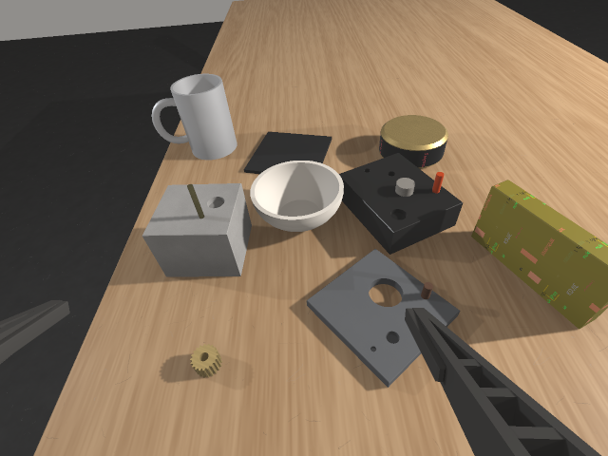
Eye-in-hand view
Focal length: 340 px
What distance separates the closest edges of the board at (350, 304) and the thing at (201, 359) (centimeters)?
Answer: 8 centimetres
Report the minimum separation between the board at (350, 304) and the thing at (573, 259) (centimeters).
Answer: 8 centimetres
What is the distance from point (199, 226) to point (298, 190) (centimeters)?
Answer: 14 centimetres
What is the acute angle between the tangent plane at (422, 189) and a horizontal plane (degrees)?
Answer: 0°
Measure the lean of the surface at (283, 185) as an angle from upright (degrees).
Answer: 35°
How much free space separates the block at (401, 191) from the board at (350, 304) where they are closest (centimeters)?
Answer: 1 centimetre
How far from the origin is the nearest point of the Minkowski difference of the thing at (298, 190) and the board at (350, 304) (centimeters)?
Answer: 5 centimetres
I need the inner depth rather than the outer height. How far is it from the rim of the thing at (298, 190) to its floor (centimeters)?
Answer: 4 centimetres
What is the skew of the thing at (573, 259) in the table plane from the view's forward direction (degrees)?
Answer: 21°
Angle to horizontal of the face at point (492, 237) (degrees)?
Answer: 90°
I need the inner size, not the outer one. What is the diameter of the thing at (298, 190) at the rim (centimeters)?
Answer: 9 centimetres
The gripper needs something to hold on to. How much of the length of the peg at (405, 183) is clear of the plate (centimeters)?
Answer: 1 centimetre
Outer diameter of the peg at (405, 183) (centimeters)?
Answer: 2 centimetres
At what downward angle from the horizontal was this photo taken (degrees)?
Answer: 45°
